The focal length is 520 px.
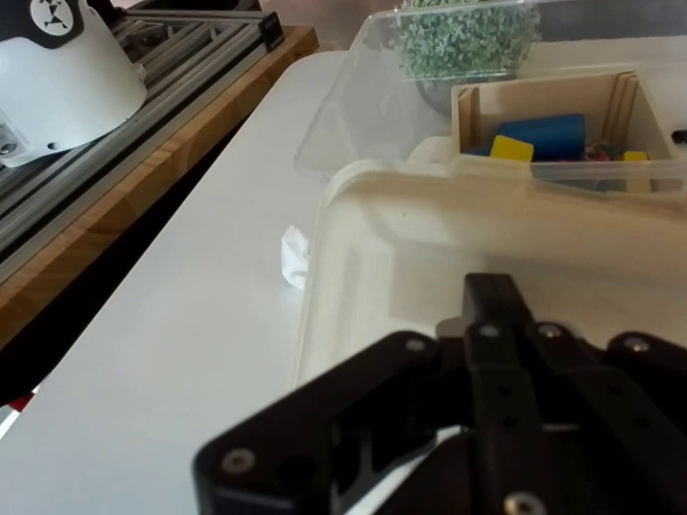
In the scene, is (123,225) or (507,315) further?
(123,225)

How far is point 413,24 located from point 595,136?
6.03 inches

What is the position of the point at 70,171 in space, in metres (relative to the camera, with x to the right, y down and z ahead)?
(-0.262, -0.083, 0.535)

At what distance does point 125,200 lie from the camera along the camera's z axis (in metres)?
0.542

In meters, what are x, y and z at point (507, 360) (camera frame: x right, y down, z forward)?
(0.036, 0.023, 0.112)

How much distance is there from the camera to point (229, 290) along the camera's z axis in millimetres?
397

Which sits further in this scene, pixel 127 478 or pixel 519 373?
pixel 127 478

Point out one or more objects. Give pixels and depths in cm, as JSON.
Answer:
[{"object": "green plant", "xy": [470, 43], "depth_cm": 37.0}]

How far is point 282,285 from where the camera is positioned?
38.6 cm

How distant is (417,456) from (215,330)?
0.899ft

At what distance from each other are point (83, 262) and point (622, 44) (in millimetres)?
560

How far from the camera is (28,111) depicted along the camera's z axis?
0.529 metres

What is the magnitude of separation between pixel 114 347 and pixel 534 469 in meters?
0.366

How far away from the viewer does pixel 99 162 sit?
0.550 metres

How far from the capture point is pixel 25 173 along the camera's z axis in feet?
1.806

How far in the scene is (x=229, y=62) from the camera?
2.245ft

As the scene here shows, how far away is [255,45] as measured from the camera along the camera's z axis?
0.710 meters
